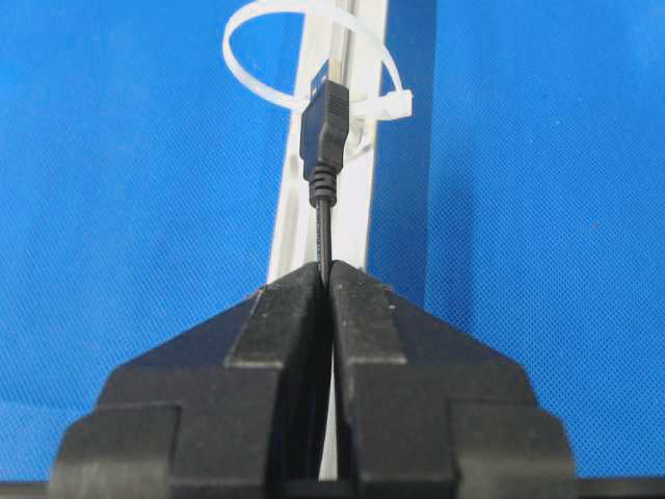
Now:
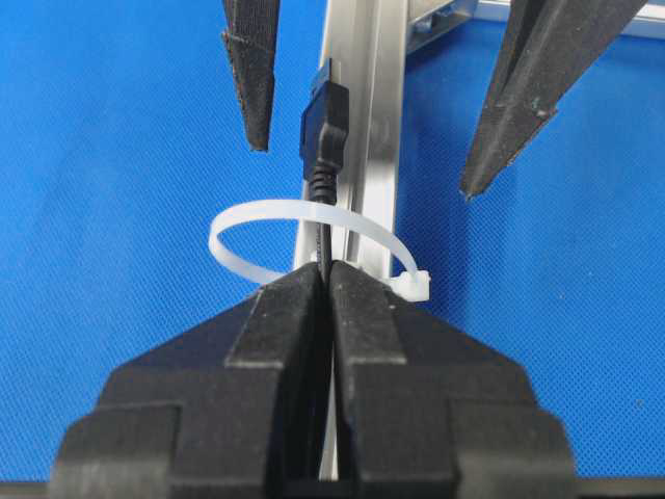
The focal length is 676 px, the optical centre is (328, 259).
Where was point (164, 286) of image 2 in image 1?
[183, 127]
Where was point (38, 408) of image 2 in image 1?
[76, 222]
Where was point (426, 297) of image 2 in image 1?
[411, 112]
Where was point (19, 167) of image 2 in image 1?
[52, 30]
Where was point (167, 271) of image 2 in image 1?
[186, 116]
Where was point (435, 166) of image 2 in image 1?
[423, 33]
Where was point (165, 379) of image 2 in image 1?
on the gripper
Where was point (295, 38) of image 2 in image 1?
out of view
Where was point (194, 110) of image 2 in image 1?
out of view
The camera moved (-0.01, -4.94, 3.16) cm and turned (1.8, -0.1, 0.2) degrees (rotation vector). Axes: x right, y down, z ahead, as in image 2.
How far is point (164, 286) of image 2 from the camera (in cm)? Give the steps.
Same point in image 1: (183, 127)
Lens distortion: small
Corrected for the turn = (183, 127) rotated by (-1.8, 0.1, -0.2) degrees = (185, 149)
Shift in y = 149 − 286 = -137 px
Pixels from centre = 149 − 259 = -110 px
Depth = (focal length × move down − pixels from centre × move ahead) ÷ shift = (676 × (-4.94) − (-110) × 3.16) ÷ (-137) = (-3339.44 − (-347.6)) ÷ (-137) = -2991.84 ÷ (-137) = 21.8 cm
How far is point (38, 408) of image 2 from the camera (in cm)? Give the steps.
Same point in image 1: (76, 222)
Lens distortion: small
Corrected for the turn = (76, 222) rotated by (-1.8, 0.1, -0.2) degrees = (78, 244)
Shift in y = 244 − 408 = -164 px
Pixels from centre = 244 − 259 = -15 px
Depth = (focal length × move down − pixels from centre × move ahead) ÷ shift = (676 × (-4.94) − (-15) × 3.16) ÷ (-164) = (-3339.44 − (-47.4)) ÷ (-164) = -3292.04 ÷ (-164) = 20.1 cm
